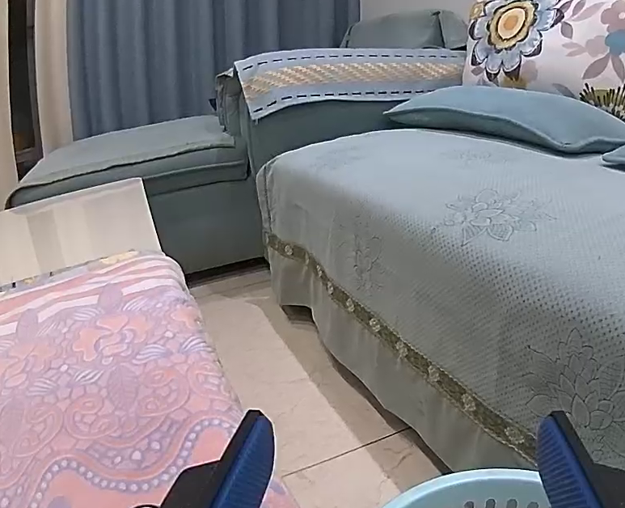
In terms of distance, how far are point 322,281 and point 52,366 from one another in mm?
657

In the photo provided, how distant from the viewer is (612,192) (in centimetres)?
57.8

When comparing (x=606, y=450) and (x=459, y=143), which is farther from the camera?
(x=459, y=143)

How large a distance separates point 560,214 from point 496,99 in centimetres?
54.4

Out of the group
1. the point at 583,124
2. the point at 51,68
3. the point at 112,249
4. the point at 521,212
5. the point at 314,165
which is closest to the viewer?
the point at 521,212

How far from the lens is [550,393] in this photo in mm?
445

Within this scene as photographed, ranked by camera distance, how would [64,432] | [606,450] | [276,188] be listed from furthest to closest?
[276,188]
[606,450]
[64,432]

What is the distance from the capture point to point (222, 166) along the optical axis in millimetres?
1404

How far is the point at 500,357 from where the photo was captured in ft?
1.668

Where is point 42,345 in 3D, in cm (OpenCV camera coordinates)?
(-25.7, 7.6, 41.3)

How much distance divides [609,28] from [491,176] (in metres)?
0.546

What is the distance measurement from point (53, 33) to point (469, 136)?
6.620 ft

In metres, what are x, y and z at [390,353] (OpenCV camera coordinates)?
(0.119, 0.155, 0.760)

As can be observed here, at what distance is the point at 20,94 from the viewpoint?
6.852 ft

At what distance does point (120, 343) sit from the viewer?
40.2 centimetres

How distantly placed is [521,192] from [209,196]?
99.0 centimetres

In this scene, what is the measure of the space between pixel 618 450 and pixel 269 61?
1.175m

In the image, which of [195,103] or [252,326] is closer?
[252,326]

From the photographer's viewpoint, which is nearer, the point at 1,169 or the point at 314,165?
the point at 314,165

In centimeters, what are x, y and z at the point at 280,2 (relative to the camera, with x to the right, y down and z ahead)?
(-21.3, -127.8, 231.8)

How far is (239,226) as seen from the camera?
148.6 cm

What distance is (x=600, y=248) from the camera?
1.468 ft

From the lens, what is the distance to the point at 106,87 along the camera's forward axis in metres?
2.151
